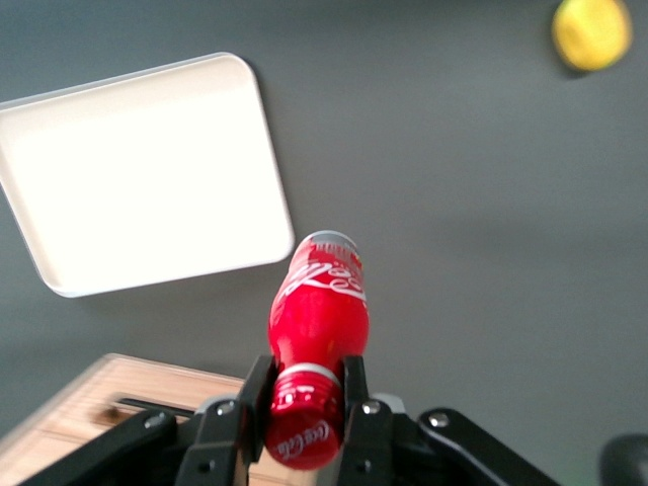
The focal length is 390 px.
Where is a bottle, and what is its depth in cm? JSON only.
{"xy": [318, 326], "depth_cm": 15.9}
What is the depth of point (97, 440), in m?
0.095
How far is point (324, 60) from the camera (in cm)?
45.4
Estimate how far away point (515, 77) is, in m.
0.449
